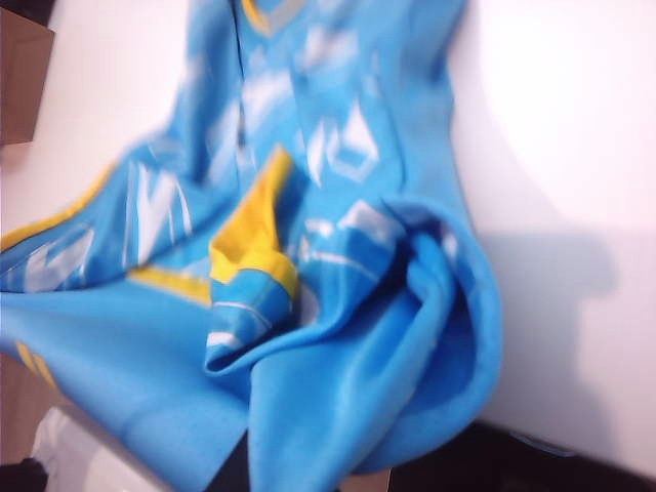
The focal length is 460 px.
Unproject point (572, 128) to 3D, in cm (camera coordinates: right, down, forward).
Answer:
(10.3, -5.0, 20.2)

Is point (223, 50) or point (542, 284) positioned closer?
point (542, 284)

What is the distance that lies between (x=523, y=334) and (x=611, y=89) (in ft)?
0.355

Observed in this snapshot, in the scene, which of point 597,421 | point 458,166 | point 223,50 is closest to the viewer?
point 597,421

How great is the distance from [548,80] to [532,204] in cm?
5.6

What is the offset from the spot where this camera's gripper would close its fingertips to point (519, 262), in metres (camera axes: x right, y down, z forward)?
(0.091, -0.029, 0.112)

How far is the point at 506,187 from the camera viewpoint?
0.711ft

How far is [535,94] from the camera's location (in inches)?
8.42

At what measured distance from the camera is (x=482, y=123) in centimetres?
22.9

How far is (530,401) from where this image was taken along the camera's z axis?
0.193 meters

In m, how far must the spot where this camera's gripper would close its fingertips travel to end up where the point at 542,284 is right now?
0.143

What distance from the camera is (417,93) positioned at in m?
0.245

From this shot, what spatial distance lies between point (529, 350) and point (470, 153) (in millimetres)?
97

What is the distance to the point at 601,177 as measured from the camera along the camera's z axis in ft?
0.629

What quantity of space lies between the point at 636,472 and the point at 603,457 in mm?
11

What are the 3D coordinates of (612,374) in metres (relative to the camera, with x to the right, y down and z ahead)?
(0.105, 0.049, 0.176)

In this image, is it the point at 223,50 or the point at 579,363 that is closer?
the point at 579,363

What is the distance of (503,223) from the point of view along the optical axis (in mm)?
215

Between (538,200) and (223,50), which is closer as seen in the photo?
(538,200)

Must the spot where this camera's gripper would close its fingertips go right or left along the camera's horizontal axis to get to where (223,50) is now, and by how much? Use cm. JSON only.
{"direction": "left", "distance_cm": 7.2}

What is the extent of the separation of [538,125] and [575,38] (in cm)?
4.0

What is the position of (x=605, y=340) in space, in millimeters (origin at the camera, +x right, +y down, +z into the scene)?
(104, 37, 180)

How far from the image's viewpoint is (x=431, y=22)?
249 mm

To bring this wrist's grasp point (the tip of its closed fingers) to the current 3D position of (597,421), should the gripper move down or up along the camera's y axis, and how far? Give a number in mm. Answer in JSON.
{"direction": "down", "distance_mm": 30}

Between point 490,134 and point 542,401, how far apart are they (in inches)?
4.81

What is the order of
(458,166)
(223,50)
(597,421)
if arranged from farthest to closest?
(223,50)
(458,166)
(597,421)

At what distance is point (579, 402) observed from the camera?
0.182 meters
